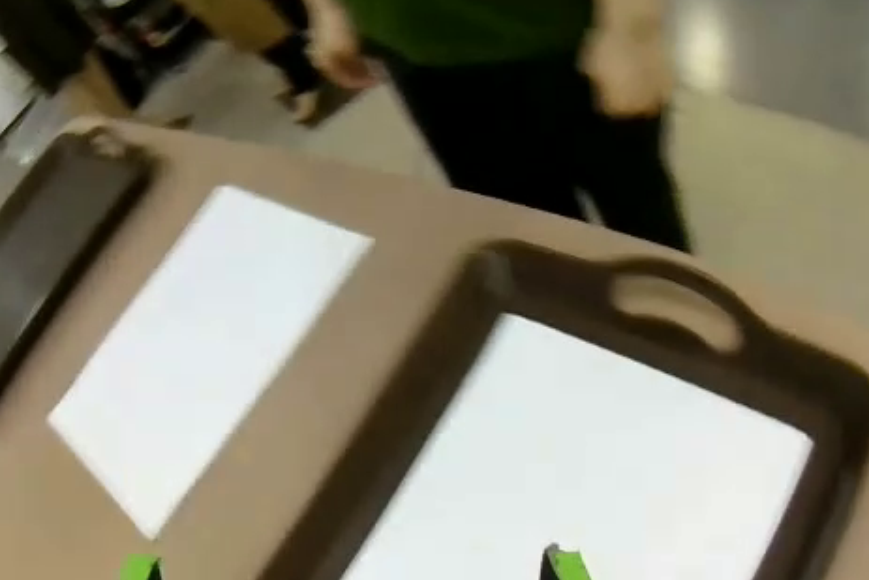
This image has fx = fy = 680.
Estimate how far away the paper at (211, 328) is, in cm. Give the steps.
Actual size ≈ 29.4 cm
Edges: (100, 479), (297, 212)
Apparent size = √((297 − 100)² + (479 − 212)²) = 332 px
Depth = focal length × actual size ÷ apparent size = 680 × 29.4 ÷ 332 = 60.2 cm
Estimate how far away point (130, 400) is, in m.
0.588
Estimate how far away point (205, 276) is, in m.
0.616
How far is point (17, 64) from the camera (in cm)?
193.3
